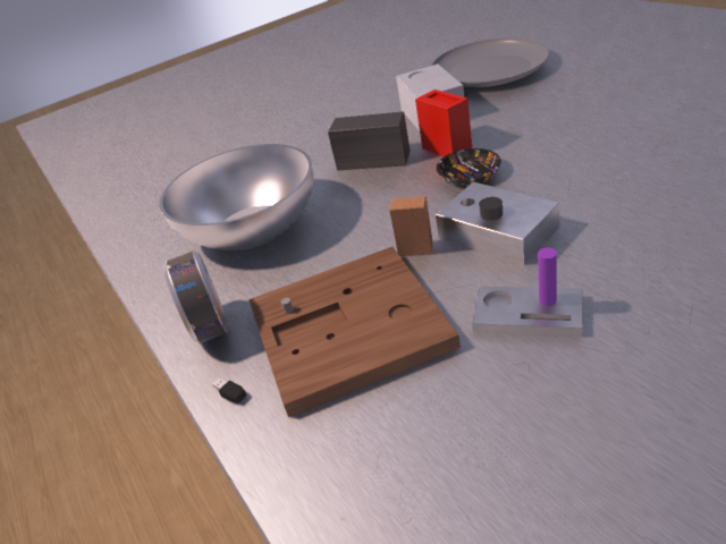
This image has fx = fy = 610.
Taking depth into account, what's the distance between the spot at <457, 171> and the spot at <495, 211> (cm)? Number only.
16.4
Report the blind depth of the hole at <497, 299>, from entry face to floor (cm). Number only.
0.5
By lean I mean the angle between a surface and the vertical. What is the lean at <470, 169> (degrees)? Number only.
90
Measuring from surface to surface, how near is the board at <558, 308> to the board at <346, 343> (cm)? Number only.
1.8
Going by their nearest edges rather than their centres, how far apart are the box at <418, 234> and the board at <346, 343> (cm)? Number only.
0.4
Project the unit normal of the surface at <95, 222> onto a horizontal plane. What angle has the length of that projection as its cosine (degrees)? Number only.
90
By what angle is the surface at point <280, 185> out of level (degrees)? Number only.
46
